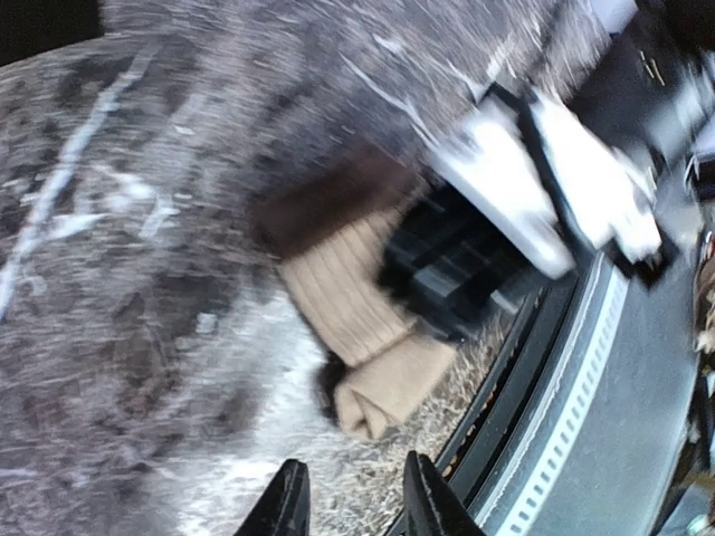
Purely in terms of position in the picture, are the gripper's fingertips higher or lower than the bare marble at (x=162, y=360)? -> Lower.
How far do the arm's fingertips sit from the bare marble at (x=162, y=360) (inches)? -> Roughly 3.4 in.
